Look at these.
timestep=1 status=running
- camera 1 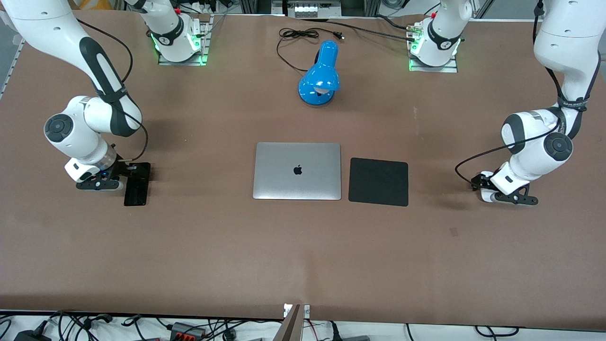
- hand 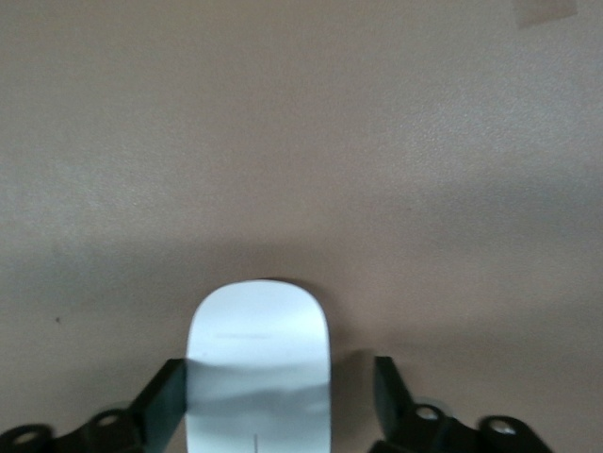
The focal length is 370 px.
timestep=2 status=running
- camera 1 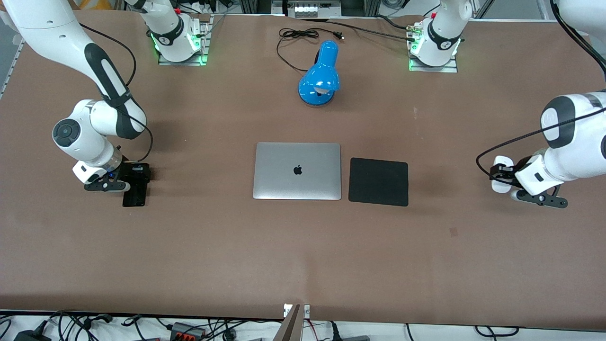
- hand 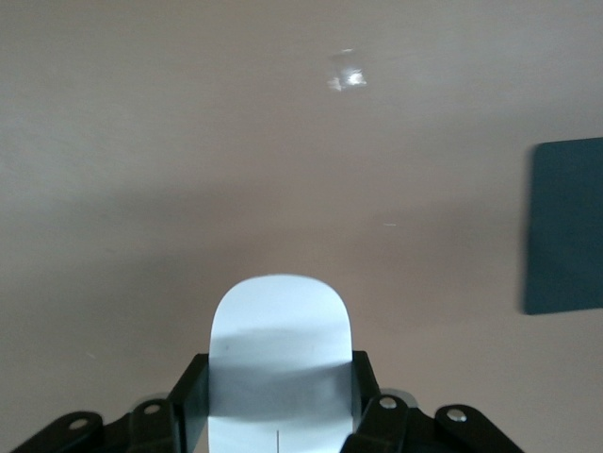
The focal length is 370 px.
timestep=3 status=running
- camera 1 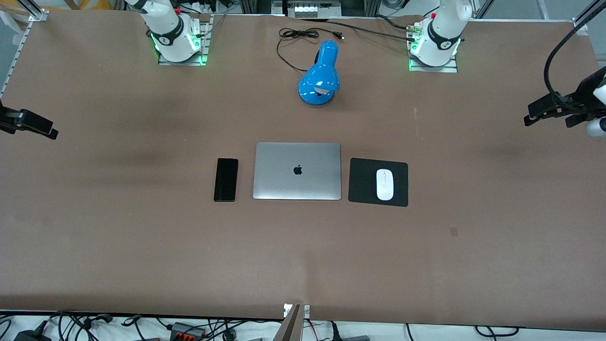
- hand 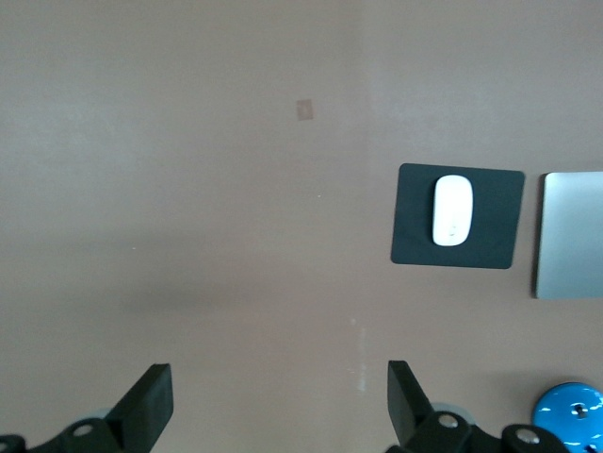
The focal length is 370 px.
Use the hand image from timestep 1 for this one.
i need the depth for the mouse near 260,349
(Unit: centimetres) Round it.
14

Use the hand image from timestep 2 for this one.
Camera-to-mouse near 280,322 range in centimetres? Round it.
15

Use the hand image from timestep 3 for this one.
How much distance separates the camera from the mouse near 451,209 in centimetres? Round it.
58

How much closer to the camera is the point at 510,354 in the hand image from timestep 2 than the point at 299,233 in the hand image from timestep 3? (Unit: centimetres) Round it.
23

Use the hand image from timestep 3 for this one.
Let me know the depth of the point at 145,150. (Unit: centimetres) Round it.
56

